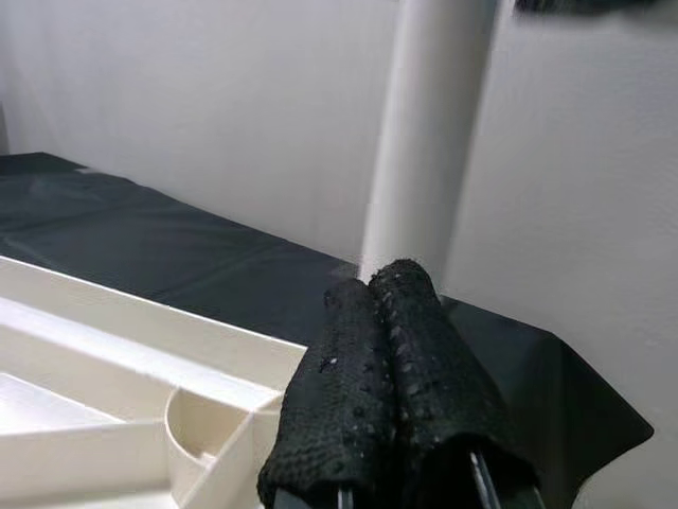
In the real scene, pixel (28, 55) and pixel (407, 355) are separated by forty inches, point to point.
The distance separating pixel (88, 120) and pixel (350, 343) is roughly thirty-six inches.
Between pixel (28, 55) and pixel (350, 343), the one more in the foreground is pixel (350, 343).
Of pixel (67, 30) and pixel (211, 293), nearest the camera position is pixel (211, 293).
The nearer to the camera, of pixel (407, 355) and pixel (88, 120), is pixel (407, 355).
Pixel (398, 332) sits three inches from the camera.
